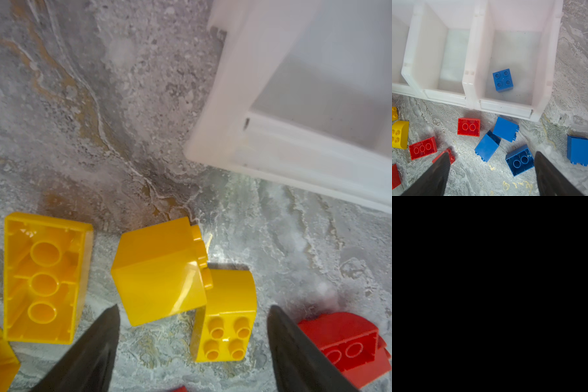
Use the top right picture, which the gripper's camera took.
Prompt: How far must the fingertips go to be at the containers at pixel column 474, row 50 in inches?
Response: 6

